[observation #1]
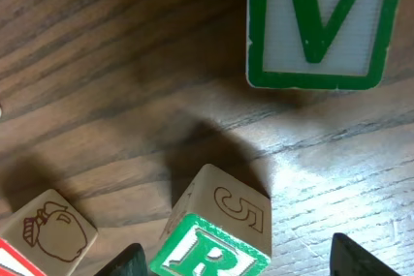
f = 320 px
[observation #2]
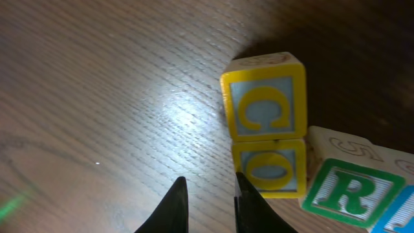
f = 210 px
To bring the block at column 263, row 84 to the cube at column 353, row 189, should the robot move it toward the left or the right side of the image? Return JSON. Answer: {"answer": "right"}
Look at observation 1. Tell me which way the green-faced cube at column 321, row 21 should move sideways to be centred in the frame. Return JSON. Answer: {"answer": "left"}
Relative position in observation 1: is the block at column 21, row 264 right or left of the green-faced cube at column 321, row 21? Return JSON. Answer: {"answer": "left"}
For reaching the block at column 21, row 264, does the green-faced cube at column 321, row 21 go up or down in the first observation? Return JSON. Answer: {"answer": "down"}
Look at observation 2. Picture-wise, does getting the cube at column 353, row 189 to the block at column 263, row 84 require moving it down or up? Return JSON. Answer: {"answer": "up"}
